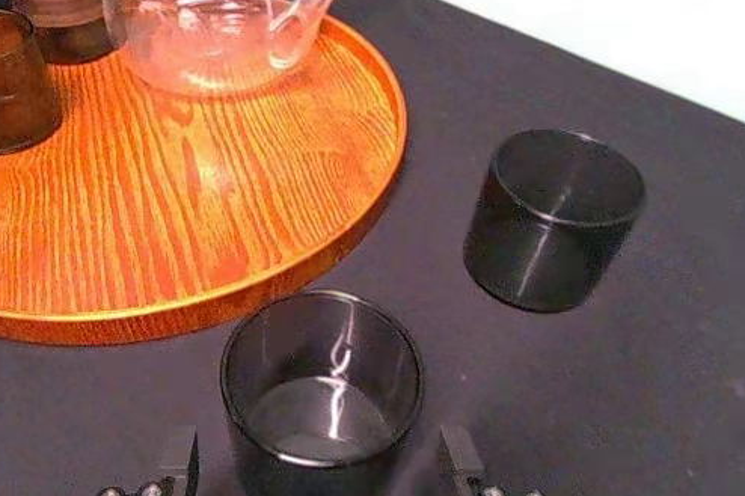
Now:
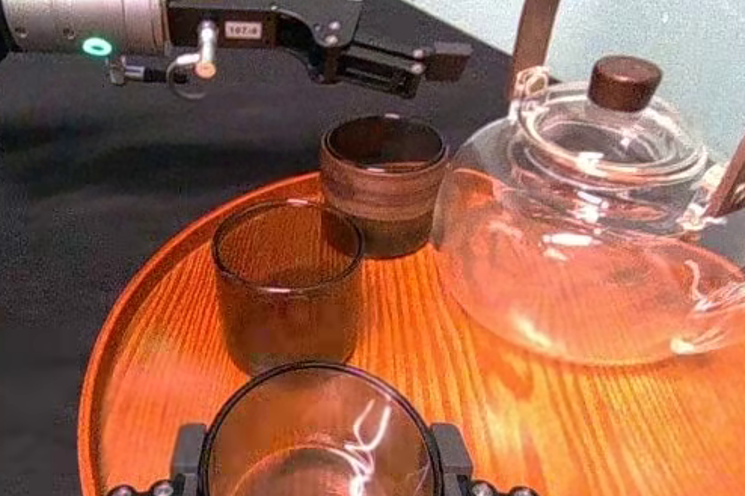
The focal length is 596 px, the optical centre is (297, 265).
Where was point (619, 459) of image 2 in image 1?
[246, 142]
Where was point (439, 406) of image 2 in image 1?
[126, 140]
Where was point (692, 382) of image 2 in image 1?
[298, 92]
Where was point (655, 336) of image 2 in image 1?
[257, 59]
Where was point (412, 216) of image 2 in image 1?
[91, 18]
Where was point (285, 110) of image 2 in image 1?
out of view
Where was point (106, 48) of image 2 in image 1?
out of view
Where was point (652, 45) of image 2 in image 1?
out of view
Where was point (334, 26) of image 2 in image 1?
out of view
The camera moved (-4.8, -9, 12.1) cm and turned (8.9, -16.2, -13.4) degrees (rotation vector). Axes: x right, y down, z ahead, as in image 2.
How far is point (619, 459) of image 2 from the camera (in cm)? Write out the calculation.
In image 1: (246, 142)
Lens distortion: small
Without the rotation = (246, 142) rotated by (-8.9, 16.2, 13.4) degrees = (434, 246)
Disparity in y = 246 − 459 = -213 px
Pixels from centre = 246 − 265 = -19 px
Depth = (focal length × move down − pixels from centre × move ahead) / disparity = (596 × (-9) − (-19) × 12.1) / (-213) = (-5364 − (-229.9)) / (-213) = -5134.1 / (-213) = 24.1 cm
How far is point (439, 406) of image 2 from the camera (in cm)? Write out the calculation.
In image 1: (126, 140)
Lens distortion: small
Without the rotation = (126, 140) rotated by (-8.9, 16.2, 13.4) degrees = (321, 222)
Disparity in y = 222 − 406 = -184 px
Pixels from centre = 222 − 265 = -43 px
Depth = (focal length × move down − pixels from centre × move ahead) / disparity = (596 × (-9) − (-43) × 12.1) / (-184) = (-5364 − (-520.3)) / (-184) = -4843.7 / (-184) = 26.3 cm
